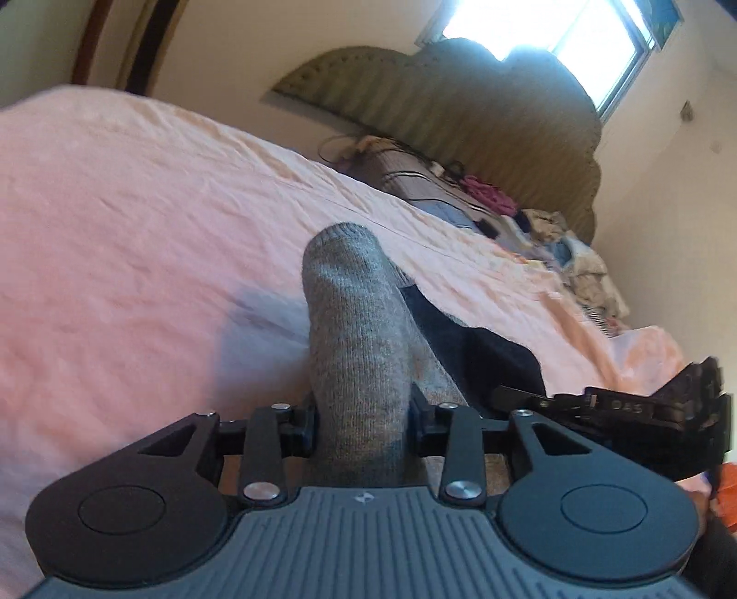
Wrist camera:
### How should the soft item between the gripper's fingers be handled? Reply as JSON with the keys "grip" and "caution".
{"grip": "Pinch a thick fold of the fabric firmly enough that it does not slip.", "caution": "Lift it slowly so the fabric does not snag or stretch."}

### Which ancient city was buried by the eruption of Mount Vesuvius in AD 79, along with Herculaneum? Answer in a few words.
Pompeii

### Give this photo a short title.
Tidying up in the bedroom

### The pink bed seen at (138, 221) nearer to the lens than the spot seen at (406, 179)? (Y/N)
Y

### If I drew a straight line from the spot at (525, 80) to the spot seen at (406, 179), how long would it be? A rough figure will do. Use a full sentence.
As the crow flies, the spot at (525, 80) to the spot seen at (406, 179) is 33 in.

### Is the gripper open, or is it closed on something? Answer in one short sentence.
The gripper is closed on a bunched piece of fabric.

